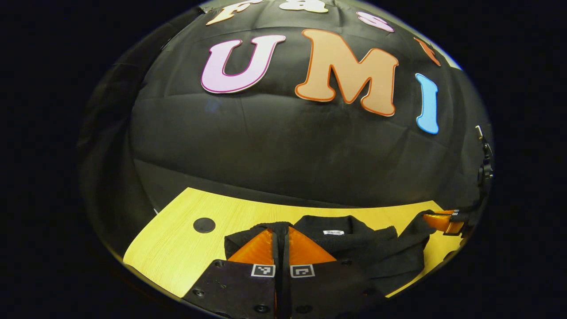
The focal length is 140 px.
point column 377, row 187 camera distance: 40 centimeters
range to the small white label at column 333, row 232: 25 centimeters
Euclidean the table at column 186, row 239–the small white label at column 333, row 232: 30 centimeters
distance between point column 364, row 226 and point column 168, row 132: 68 centimeters
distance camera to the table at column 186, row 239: 18 centimeters
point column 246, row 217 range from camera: 29 centimeters
